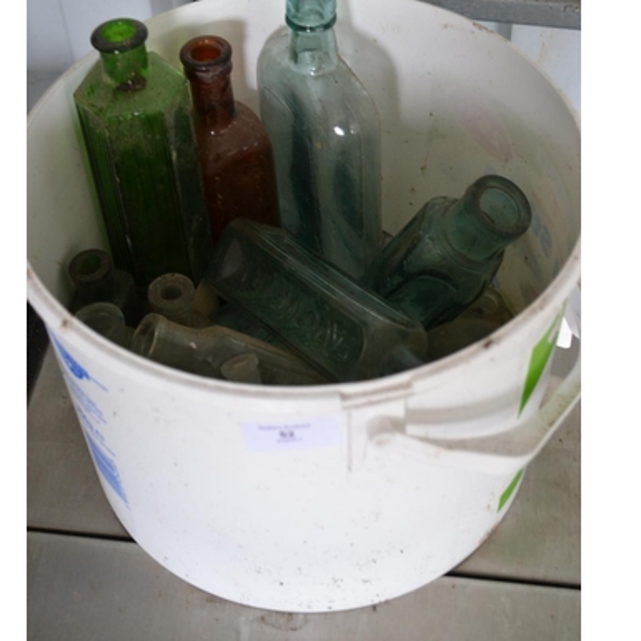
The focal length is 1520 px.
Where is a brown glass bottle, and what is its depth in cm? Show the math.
Location: (228, 140)
Edge pixels: (200, 37), (250, 218)
Apparent size = √((250 - 200)² + (218 - 37)²) = 188 px
Actual size ≈ 10.7 cm
Distance = focal length · actual size / apparent size = 1520 · 10.7 / 188 = 86.5 cm
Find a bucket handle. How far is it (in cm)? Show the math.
Location: (496, 445)
Edge pixels: (373, 447), (578, 400)
Apparent size = √((578 - 373)² + (447 - 400)²) = 210 px
Actual size ≈ 9.9 cm
Distance = focal length · actual size / apparent size = 1520 · 9.9 / 210 = 71.7 cm
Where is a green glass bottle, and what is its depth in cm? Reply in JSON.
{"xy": [322, 130], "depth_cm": 86.3}
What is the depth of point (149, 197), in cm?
84.7
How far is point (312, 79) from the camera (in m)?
0.846
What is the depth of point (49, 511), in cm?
88.2
